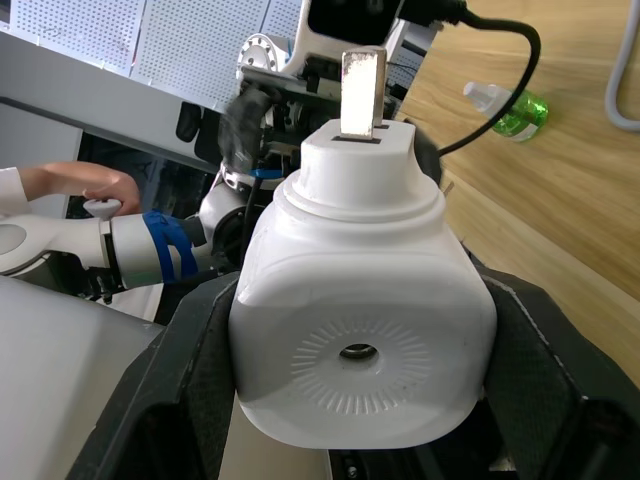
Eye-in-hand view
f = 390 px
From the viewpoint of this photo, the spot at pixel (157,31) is 121 centimetres away.
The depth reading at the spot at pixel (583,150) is 31 centimetres.
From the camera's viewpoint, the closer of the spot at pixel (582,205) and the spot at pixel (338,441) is the spot at pixel (338,441).
